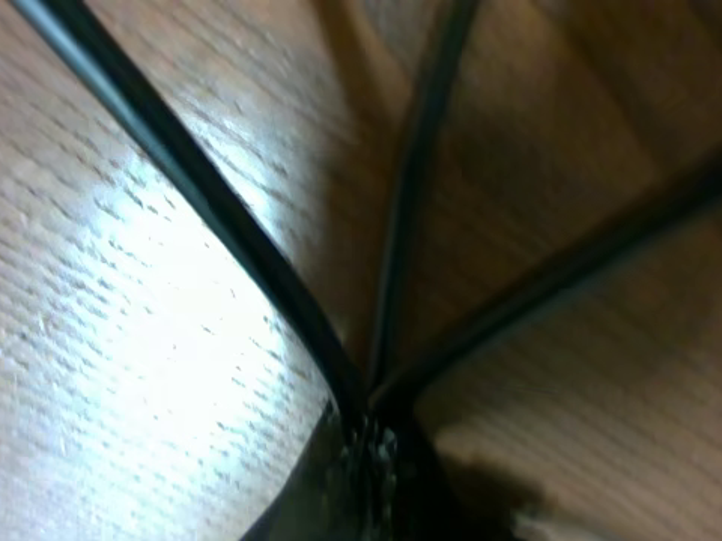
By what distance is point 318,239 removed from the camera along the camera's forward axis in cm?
8.3

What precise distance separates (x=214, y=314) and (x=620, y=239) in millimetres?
72

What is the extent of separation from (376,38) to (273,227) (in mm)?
34

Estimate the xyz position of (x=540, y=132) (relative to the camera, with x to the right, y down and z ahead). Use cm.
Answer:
(2.8, -2.1, 7.5)

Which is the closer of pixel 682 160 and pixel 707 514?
pixel 682 160

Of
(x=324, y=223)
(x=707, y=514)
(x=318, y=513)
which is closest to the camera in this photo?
(x=318, y=513)

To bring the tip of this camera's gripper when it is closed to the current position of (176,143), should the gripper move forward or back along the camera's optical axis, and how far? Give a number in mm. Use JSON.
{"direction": "back", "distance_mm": 19}

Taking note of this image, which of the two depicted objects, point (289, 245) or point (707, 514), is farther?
point (707, 514)

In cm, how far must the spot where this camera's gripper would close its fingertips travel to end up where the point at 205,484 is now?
3.9

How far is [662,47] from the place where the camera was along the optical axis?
70 millimetres

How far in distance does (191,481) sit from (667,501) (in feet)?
0.339

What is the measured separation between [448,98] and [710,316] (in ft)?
0.201

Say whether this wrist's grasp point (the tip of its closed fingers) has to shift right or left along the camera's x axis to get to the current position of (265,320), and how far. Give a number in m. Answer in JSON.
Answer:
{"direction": "left", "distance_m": 0.017}

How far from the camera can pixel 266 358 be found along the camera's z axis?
9.3cm

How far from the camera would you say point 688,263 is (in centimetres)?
8.3

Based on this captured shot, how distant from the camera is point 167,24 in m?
0.071

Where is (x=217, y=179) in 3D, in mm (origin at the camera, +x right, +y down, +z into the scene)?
(-23, -15, 79)

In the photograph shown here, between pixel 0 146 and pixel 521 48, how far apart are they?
0.084 metres

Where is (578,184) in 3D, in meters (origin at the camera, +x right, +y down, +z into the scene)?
(0.035, -0.014, 0.078)

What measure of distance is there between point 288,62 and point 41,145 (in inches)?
1.69

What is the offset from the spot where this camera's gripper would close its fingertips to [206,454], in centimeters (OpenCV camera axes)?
(-3.3, 0.5, 0.9)

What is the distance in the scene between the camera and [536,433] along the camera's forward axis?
0.323ft

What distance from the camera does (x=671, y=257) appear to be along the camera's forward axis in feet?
0.270

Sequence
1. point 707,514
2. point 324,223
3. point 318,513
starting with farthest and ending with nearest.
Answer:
1. point 707,514
2. point 324,223
3. point 318,513

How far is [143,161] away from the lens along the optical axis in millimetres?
79

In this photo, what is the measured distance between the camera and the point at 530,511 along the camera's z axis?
10.7cm
